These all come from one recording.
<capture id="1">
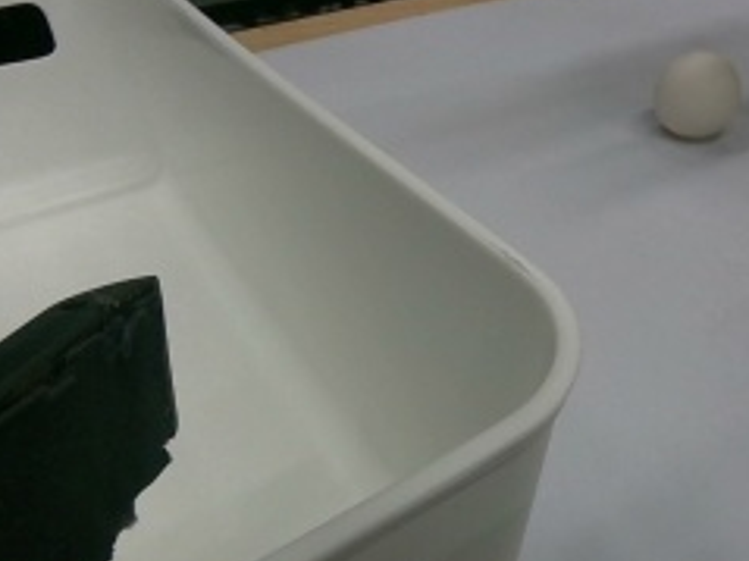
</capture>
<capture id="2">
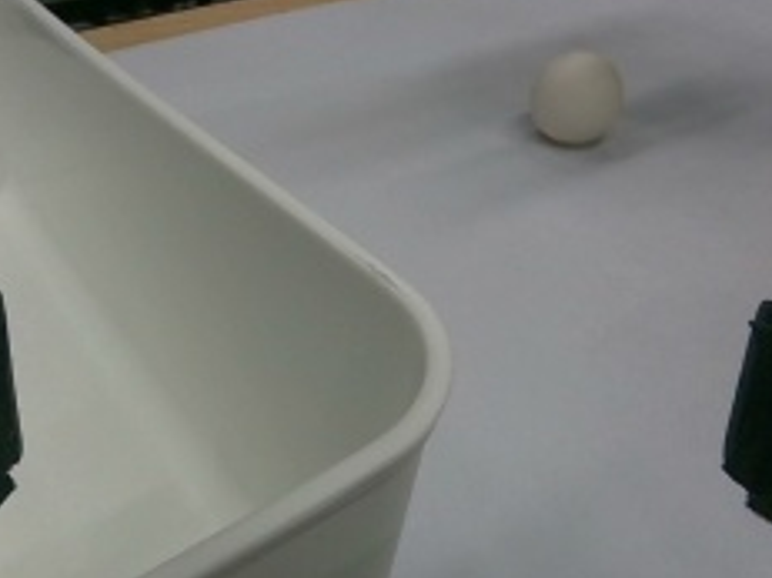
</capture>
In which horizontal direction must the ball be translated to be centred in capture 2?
left
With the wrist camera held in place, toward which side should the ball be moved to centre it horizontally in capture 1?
left
